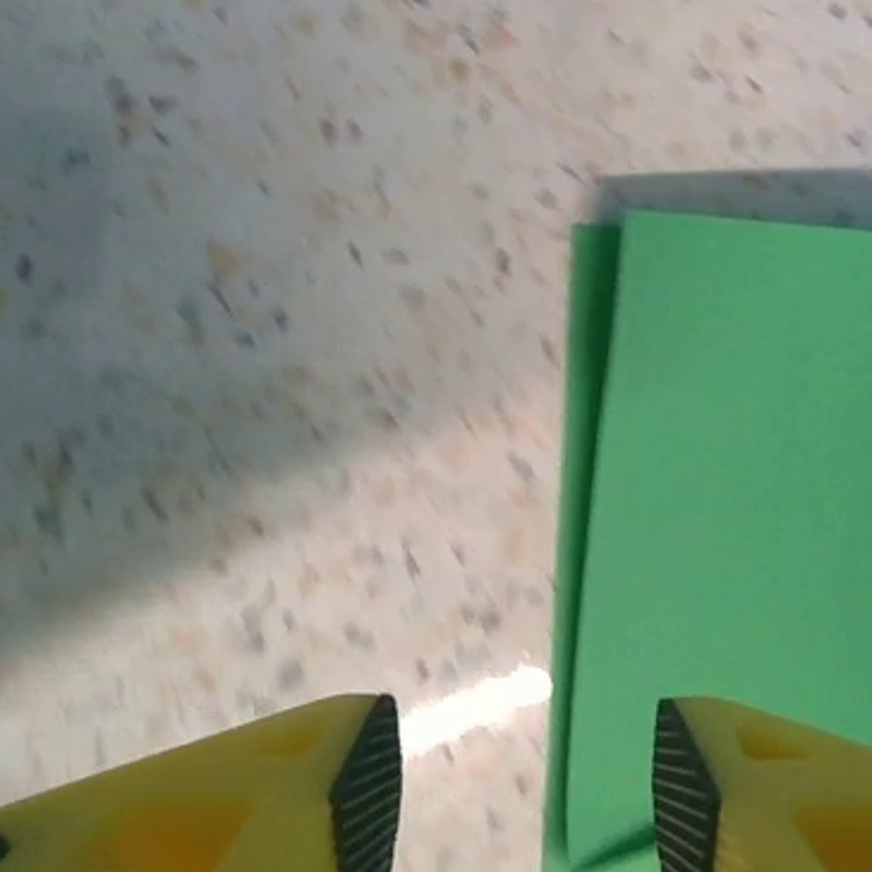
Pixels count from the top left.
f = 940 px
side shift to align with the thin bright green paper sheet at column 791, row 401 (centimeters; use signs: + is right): +4.4
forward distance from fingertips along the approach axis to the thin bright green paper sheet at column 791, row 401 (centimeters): 7.1
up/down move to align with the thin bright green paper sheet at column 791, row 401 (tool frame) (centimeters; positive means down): -0.2
